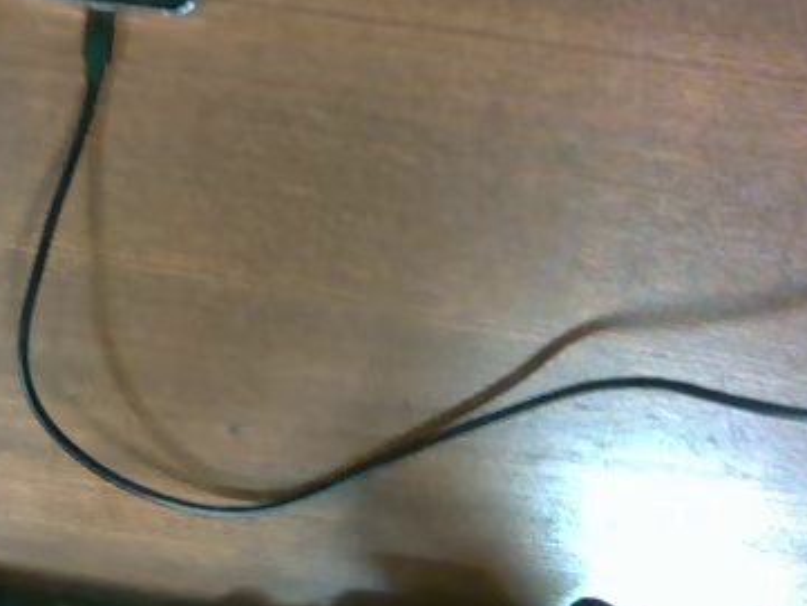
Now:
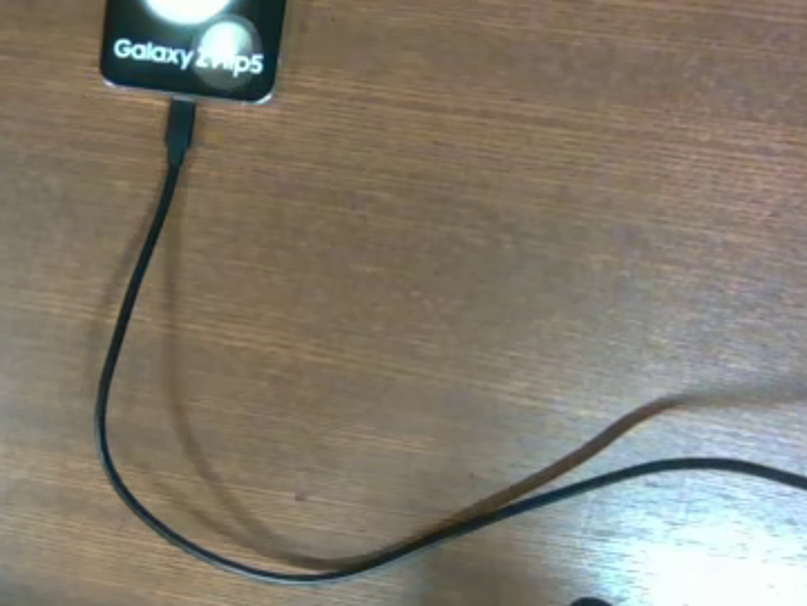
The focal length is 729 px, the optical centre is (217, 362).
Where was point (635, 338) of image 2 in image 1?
[567, 260]
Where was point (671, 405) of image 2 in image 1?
[601, 327]
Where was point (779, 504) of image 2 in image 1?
[700, 422]
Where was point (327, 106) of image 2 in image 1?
[253, 16]
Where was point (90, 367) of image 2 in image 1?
[12, 299]
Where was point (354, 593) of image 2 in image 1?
[289, 523]
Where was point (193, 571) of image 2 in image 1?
[126, 507]
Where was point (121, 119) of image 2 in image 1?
[36, 31]
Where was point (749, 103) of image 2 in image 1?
[683, 14]
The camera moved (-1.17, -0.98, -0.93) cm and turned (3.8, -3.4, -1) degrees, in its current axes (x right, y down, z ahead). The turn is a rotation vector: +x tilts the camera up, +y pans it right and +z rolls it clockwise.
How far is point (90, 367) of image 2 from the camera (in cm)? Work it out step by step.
In image 1: (12, 299)
Lens distortion: small
Without the rotation = (12, 299) rotated by (-3.8, 3.4, 1) degrees = (59, 345)
Shift in x = 59 - 90 = -31 px
Pixels from centre = 59 - 217 = -158 px
Depth = (focal length · move right - pixels from centre · move ahead) / shift = (729 · (-1.17) - (-158) · (-0.93)) / (-31) = (-852.93 - 146.94) / (-31) = -999.87 / (-31) = 32.3 cm
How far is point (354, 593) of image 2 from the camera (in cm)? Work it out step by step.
In image 1: (289, 523)
Lens distortion: small
Without the rotation = (289, 523) rotated by (-3.8, 3.4, 1) degrees = (331, 578)
Shift in x = 331 - 354 = -23 px
Pixels from centre = 331 - 217 = 114 px
Depth = (focal length · move right - pixels from centre · move ahead) / shift = (729 · (-1.17) - 114 · (-0.93)) / (-23) = (-852.93 - (-106.02)) / (-23) = -746.91 / (-23) = 32.5 cm
